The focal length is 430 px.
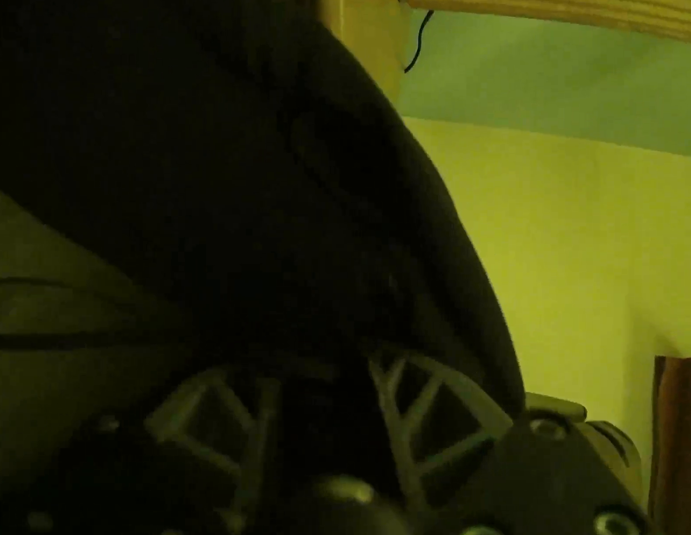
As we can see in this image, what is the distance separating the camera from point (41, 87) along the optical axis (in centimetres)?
9.4

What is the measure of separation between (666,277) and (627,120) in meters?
0.431

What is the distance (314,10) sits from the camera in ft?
0.737

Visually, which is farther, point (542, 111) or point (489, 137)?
point (489, 137)

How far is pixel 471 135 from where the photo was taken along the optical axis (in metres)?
1.229

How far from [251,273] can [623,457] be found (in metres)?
0.666

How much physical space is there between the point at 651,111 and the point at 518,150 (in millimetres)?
357

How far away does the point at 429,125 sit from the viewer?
4.118 ft

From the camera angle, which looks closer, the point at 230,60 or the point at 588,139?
the point at 230,60

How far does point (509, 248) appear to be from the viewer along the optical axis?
1122 mm

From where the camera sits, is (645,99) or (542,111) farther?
(542,111)

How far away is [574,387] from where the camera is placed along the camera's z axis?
1017 millimetres

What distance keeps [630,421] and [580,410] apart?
47.2 centimetres

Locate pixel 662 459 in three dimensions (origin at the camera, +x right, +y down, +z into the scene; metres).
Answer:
(0.743, 0.459, 0.922)

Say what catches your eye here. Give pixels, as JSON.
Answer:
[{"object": "jacket", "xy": [136, 100]}]

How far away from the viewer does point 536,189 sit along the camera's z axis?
3.808ft

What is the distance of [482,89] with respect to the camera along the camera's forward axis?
1077 mm

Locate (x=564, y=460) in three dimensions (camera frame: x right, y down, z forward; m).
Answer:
(0.038, 0.034, 0.073)
